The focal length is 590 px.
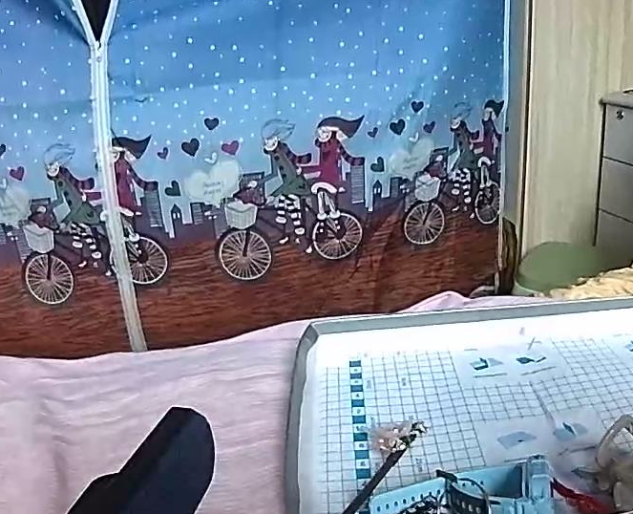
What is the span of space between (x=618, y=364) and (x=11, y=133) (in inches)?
37.44

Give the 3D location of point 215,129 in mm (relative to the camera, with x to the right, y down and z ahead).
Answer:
(-175, -210, 963)

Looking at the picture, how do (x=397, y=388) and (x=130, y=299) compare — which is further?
(x=130, y=299)

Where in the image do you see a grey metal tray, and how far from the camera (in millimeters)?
[306, 396], 455 millimeters

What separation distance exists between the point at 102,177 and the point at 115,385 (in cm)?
54.3

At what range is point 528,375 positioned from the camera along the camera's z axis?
46.1 cm

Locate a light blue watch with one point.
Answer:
[507,491]

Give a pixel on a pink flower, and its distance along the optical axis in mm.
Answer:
(369,486), 339 mm

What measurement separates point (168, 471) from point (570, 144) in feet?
4.30

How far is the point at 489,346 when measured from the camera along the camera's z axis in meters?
0.51

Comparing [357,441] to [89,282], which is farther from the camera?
[89,282]

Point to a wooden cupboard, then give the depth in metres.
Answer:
[622,32], 1.149 metres

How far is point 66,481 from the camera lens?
0.37m

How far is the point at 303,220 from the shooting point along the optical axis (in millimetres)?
1058

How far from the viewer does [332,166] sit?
1.03m

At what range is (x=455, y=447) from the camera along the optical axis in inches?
15.49

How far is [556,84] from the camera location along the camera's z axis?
1.17m

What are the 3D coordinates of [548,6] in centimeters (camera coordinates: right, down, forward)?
(47.6, -54.4, 110.4)

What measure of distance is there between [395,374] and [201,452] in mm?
393

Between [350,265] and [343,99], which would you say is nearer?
[343,99]

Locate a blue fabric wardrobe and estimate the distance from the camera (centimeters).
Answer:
(144,32), 90.6 centimeters

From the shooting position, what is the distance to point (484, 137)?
1.15 m
